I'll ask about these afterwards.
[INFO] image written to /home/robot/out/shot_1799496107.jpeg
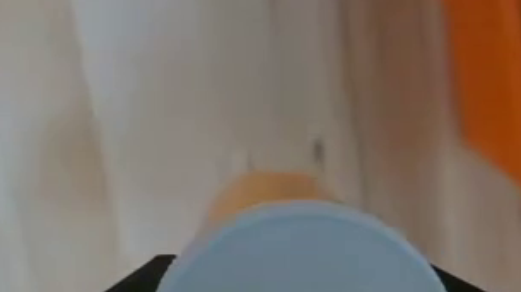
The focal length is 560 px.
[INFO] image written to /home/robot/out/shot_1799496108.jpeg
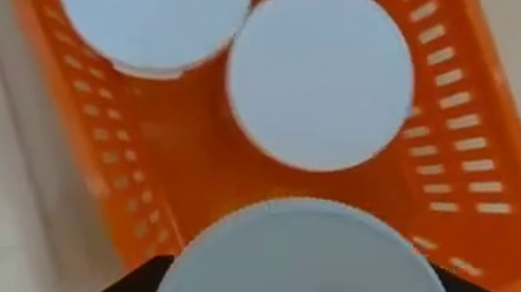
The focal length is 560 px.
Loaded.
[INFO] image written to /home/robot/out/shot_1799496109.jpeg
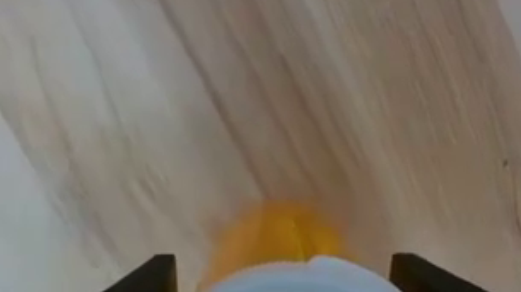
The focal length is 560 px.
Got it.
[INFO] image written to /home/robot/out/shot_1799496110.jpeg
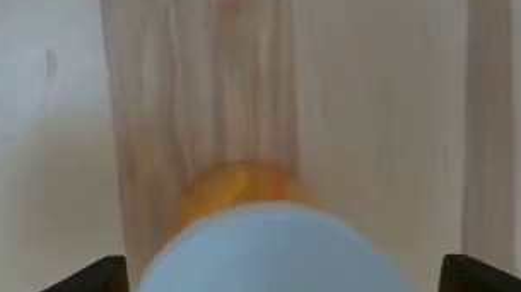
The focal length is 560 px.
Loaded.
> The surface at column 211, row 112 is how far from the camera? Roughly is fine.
141 mm
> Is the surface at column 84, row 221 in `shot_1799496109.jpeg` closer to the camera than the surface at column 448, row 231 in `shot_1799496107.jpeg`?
yep
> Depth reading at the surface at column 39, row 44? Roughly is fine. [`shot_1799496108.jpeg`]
135 mm
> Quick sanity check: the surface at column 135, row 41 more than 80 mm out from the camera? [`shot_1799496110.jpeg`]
yep
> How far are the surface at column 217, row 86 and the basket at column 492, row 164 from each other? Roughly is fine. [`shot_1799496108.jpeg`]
93 mm
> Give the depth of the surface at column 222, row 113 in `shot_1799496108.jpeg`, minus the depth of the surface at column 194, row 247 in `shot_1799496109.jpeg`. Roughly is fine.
41 mm
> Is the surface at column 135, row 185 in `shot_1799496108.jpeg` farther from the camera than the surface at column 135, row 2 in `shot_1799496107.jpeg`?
nope
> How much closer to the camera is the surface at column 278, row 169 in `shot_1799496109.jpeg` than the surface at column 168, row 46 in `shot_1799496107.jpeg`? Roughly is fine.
49 mm
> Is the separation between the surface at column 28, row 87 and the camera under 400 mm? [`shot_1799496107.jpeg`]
yep
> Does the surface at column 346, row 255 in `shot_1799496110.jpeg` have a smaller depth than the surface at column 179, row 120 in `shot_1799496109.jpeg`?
yep
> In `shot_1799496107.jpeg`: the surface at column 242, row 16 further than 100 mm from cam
yep
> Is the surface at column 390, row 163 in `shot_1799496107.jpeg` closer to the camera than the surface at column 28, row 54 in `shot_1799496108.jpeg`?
nope
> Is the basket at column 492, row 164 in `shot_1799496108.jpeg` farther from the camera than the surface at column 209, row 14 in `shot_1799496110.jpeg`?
yep
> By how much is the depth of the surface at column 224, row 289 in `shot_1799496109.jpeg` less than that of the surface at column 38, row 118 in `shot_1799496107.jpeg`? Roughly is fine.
117 mm
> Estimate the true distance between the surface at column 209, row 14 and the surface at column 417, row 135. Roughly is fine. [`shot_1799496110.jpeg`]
62 mm
